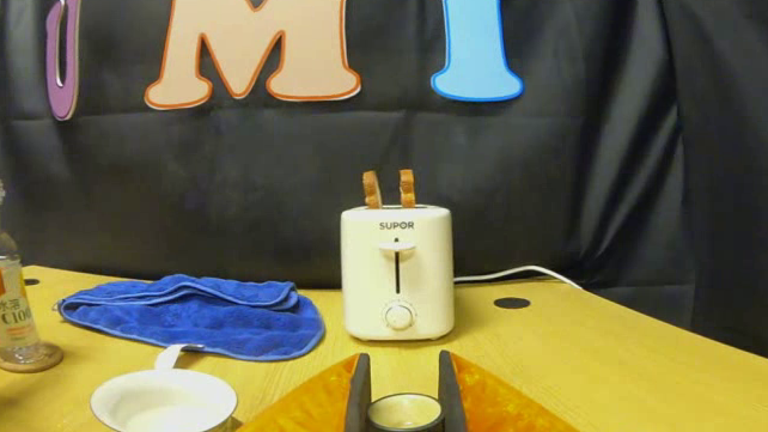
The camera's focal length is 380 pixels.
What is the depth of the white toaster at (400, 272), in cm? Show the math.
Real size ≈ 13.7 cm
Endpoints: (341, 274), (452, 271)
Size in the image = √((452 − 341)² + (274 − 271)²) = 111 px
Depth = focal length × real size ÷ size in the image = 380 × 13.7 ÷ 111 = 46.9 cm
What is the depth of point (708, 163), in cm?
55.9
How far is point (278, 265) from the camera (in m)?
0.691
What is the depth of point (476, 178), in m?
0.698
